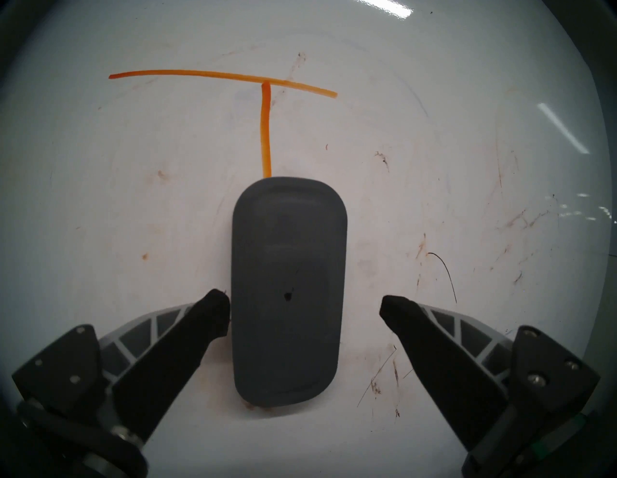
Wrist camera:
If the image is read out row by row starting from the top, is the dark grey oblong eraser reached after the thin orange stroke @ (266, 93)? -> yes
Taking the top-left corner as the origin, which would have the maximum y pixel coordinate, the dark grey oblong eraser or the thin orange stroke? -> the dark grey oblong eraser
